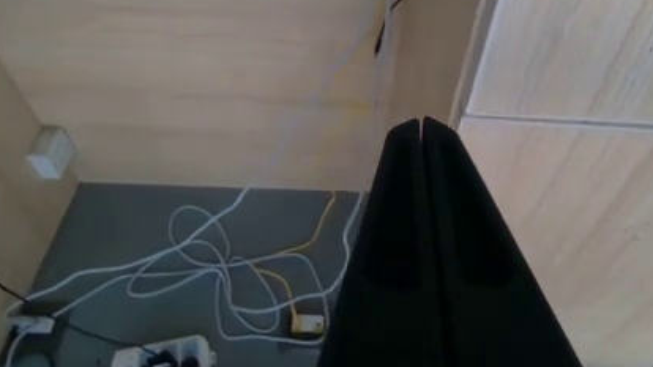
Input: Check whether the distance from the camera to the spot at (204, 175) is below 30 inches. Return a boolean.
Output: false
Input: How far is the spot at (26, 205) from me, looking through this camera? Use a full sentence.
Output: From the viewpoint of this photo, the spot at (26, 205) is 43.6 inches away.
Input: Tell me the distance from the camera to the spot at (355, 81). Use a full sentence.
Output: The spot at (355, 81) has a depth from the camera of 39.0 inches.
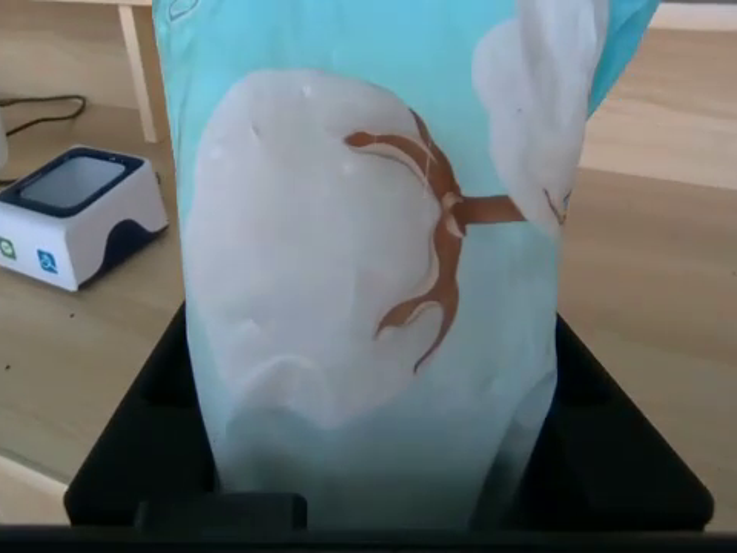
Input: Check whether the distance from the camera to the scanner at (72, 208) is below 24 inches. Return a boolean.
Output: true
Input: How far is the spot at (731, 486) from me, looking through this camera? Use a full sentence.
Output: From the viewpoint of this photo, the spot at (731, 486) is 11.3 inches away.
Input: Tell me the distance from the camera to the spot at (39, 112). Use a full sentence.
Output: The spot at (39, 112) has a depth from the camera of 27.5 inches.
